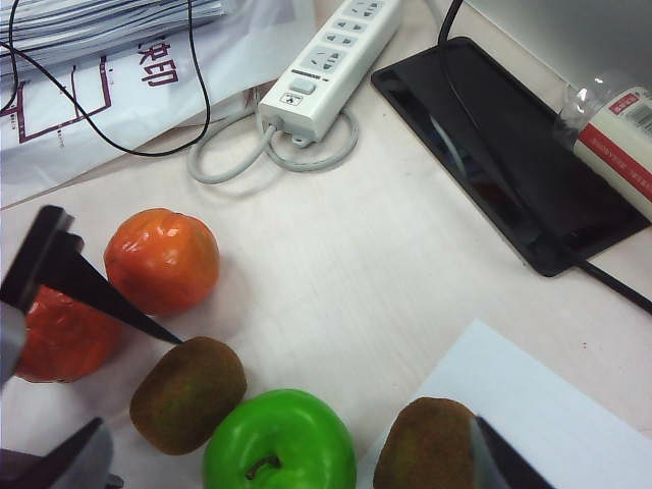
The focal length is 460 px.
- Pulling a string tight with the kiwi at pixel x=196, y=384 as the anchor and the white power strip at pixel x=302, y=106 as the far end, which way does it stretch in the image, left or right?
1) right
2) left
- 1
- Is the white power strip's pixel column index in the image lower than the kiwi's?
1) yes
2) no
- 2
